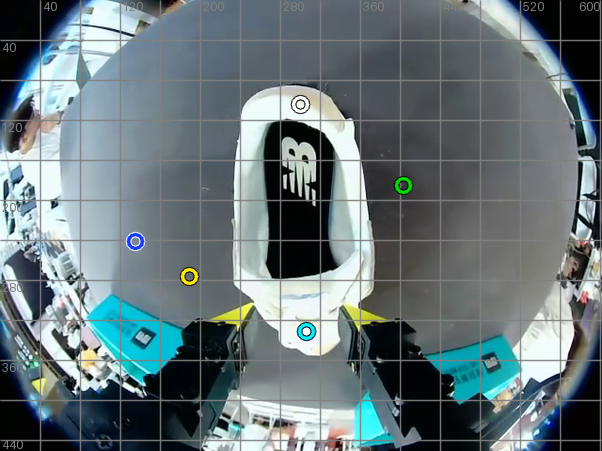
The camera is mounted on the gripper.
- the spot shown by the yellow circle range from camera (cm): 27.8
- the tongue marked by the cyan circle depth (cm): 16.3
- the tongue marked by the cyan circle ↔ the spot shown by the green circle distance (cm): 17.6
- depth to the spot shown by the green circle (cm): 18.9
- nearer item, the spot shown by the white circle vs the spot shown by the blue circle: spot shown by the white circle
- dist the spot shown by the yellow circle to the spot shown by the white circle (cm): 29.7
